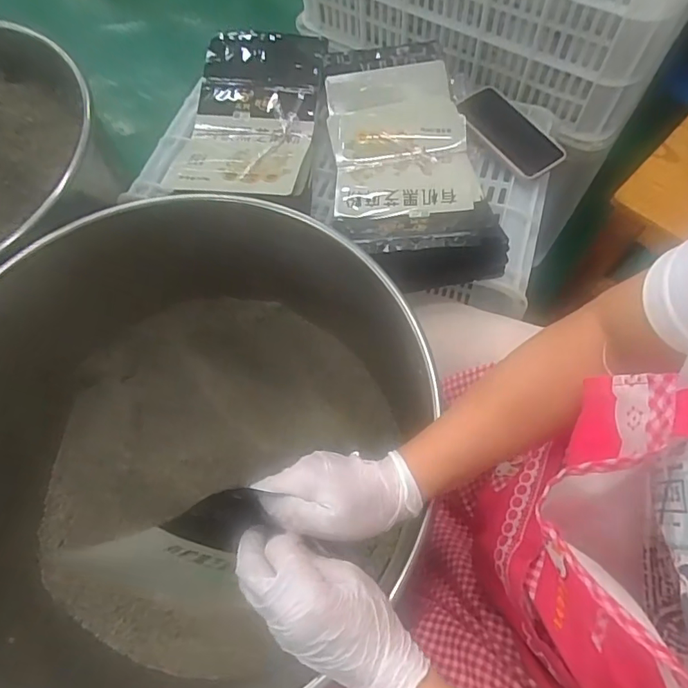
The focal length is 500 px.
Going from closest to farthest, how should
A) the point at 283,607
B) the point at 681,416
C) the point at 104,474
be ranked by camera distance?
the point at 681,416, the point at 283,607, the point at 104,474

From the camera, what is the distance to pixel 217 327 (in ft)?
2.50

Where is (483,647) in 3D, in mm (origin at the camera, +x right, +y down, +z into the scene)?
(122, 265, 435)

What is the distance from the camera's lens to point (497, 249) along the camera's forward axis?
1.896 feet

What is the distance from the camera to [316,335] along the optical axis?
2.567 feet

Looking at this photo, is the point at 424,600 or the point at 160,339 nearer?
the point at 424,600

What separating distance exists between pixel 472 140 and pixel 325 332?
0.35m

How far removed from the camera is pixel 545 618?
1.251 feet

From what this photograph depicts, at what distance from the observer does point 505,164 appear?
70.3 cm

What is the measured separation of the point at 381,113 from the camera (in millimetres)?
726

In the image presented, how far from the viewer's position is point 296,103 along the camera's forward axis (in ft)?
2.40

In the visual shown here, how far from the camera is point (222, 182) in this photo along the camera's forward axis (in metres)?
0.65

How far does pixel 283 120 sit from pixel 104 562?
65.8 cm

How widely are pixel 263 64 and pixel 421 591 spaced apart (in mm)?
753

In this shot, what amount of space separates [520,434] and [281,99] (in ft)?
1.98

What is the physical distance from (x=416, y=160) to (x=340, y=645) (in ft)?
1.88

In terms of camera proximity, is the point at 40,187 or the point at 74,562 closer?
the point at 74,562

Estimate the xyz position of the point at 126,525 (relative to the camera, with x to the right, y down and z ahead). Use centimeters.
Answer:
(-29.5, 24.6, 67.3)

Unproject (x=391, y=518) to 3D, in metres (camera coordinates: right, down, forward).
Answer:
(0.036, 0.132, 0.377)

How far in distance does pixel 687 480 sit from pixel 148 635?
2.070 ft

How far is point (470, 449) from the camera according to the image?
0.39 metres

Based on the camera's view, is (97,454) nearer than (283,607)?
No

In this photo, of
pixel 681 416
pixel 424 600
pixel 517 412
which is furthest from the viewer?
pixel 424 600
